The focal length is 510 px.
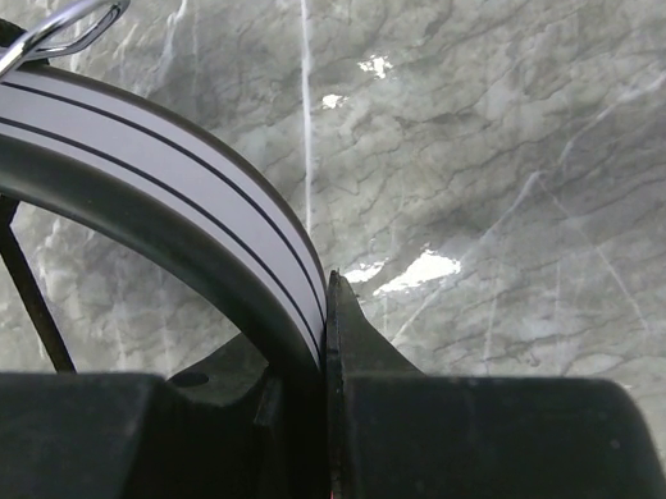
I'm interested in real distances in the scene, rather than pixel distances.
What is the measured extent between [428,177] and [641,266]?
0.261 ft

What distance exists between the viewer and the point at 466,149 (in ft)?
0.580

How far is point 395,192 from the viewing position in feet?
0.623

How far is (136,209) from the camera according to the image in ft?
0.242

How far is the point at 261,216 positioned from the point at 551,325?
138 millimetres

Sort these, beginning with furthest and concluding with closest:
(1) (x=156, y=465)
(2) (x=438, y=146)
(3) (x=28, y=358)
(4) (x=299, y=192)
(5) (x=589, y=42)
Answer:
(3) (x=28, y=358) > (4) (x=299, y=192) > (2) (x=438, y=146) > (5) (x=589, y=42) > (1) (x=156, y=465)

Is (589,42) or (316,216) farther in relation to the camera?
(316,216)

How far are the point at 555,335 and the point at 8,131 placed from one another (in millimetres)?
183

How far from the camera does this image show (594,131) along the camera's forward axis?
6.41 inches

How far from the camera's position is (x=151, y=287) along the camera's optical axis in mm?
241

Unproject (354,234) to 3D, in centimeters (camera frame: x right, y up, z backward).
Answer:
(0.8, 0.6, -20.1)

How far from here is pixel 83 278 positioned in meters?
0.252

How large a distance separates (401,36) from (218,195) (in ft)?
0.374

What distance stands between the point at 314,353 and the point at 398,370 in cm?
1.8

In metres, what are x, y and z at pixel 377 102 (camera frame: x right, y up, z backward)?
(0.016, 0.053, -0.181)

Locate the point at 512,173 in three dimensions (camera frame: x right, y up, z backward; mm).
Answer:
(63, 27, -175)

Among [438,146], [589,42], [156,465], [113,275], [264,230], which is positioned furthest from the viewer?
[113,275]

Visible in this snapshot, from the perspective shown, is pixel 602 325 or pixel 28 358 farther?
pixel 28 358

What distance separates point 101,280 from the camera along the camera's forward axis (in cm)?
24.9

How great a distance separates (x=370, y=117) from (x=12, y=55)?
0.122 m

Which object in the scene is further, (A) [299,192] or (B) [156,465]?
(A) [299,192]

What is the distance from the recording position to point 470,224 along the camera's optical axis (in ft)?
0.608

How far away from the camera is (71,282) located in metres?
0.255
